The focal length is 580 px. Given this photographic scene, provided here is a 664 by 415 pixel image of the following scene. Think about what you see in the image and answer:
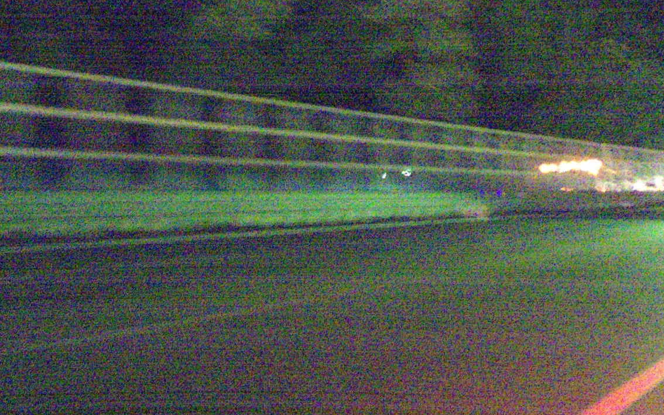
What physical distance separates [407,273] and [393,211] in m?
13.9

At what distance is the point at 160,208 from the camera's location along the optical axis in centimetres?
1457

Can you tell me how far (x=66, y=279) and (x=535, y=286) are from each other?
22.6 feet

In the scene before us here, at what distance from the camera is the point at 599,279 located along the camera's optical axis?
32.8ft

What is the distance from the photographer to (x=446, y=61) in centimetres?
4051

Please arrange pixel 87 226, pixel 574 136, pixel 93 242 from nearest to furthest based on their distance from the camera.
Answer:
pixel 93 242 < pixel 87 226 < pixel 574 136

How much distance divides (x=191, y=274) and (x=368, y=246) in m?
5.73

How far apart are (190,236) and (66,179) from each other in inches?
374

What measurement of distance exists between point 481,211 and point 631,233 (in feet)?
32.2

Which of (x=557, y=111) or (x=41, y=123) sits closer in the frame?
(x=41, y=123)

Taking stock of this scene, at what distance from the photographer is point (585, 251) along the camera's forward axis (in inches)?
543

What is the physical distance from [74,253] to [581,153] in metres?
34.8

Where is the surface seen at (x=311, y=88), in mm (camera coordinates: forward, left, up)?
(36165, 1309, 7123)

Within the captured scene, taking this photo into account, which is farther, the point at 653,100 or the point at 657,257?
the point at 653,100

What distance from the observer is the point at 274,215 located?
18908 millimetres

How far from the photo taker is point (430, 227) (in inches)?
804

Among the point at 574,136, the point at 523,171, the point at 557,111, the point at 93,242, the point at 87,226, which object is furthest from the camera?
the point at 557,111

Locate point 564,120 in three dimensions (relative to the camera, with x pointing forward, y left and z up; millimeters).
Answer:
(45584, -16625, 6184)

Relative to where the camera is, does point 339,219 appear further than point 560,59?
No

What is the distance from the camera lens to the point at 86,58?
2575 cm

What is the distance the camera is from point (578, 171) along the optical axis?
121 ft

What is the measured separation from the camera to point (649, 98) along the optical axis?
5583 cm

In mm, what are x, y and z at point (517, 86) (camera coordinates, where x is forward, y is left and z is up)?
(50527, -14895, 9645)
